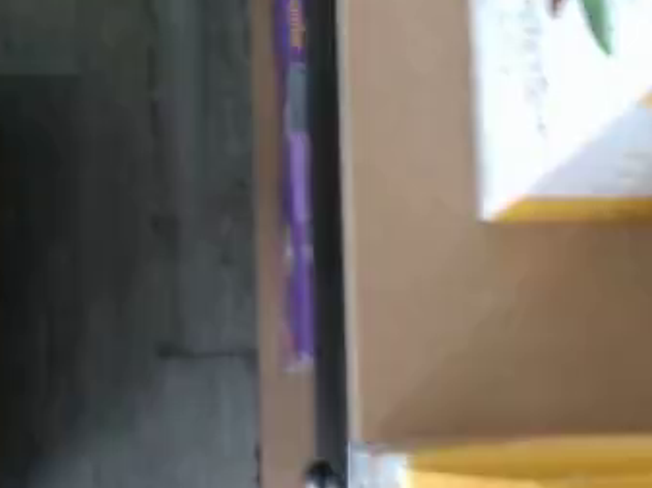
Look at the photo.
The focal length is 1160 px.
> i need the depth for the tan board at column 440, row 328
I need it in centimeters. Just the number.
25.1
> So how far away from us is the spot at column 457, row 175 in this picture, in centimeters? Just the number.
25.7
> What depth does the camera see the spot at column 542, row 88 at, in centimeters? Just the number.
20.0
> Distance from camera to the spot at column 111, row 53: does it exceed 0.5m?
Yes.
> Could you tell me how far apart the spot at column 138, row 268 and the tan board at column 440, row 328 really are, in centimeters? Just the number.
74.9
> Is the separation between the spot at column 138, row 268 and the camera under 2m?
Yes.
